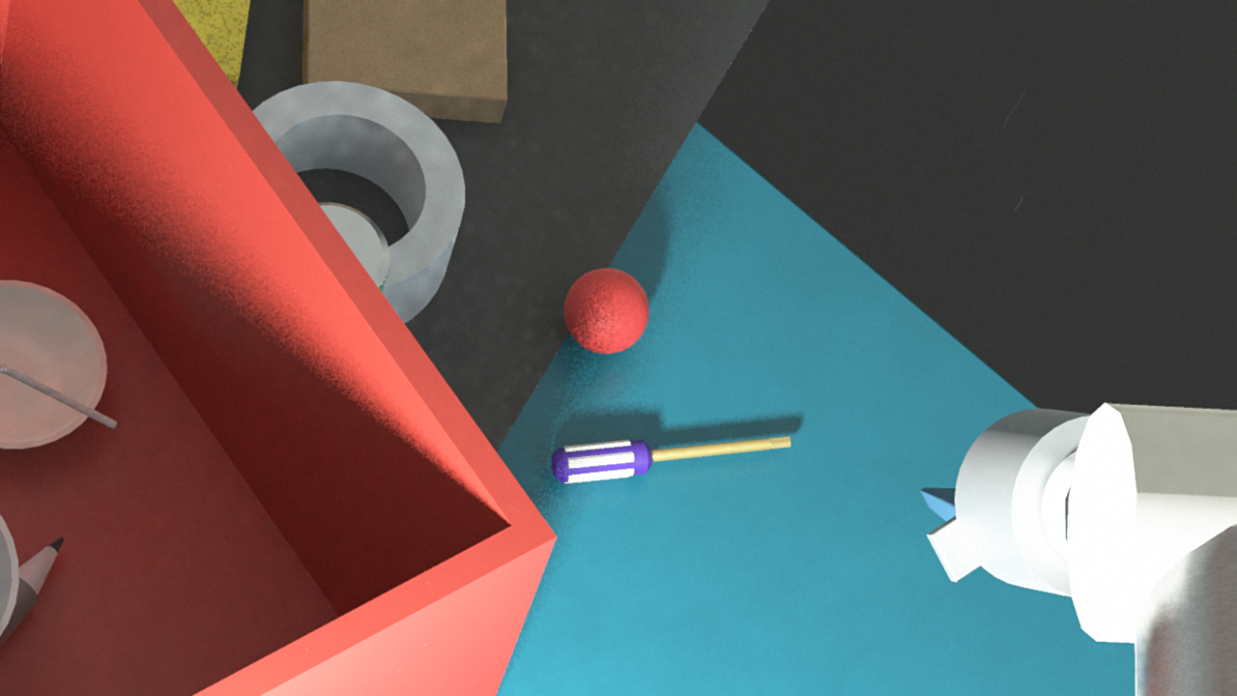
Q1. From this vantage point, how far off is the ball at pixel x=606, y=310?
Options: 12ft | 2ft | 4ft | 7ft
A1. 7ft

Q2. Does the gap between the lens and the spot at pixel x=99, y=27 exceed 10ft?
Options: No | Yes
A2. No

Q3. Depth check: which is nearer the camera, the spot at pixel x=137, y=196 or the spot at pixel x=1194, y=423?
Options: the spot at pixel x=137, y=196 | the spot at pixel x=1194, y=423
A3. the spot at pixel x=1194, y=423

